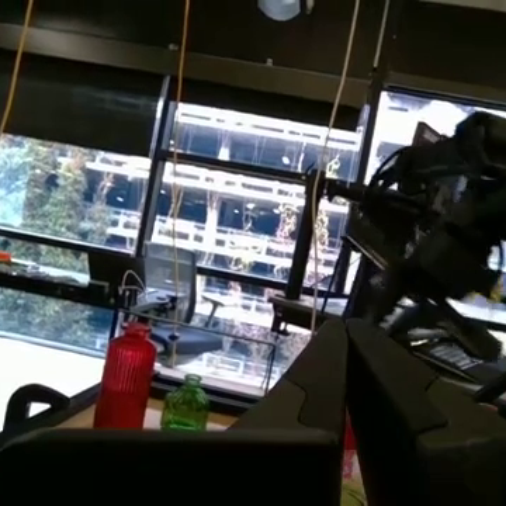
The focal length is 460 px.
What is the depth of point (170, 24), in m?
3.19
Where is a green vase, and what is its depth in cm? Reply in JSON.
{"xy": [184, 415], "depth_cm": 66.8}
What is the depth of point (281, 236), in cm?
329.2
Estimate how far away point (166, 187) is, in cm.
330.2
